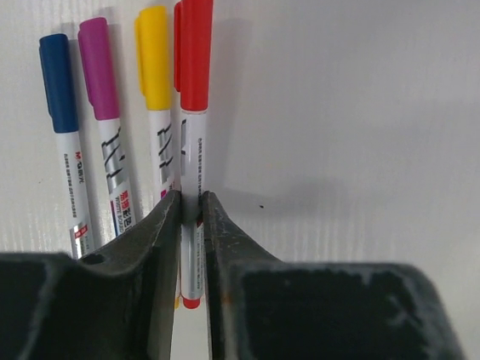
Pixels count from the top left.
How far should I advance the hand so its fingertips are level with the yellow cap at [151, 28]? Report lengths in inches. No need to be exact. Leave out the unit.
2
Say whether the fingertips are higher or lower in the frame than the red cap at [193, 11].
lower
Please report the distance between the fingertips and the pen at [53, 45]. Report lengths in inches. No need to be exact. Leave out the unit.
4
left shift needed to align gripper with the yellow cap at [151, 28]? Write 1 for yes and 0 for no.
1
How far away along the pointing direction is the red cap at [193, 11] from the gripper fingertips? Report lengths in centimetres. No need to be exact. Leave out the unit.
2
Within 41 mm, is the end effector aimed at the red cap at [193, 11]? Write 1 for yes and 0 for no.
0
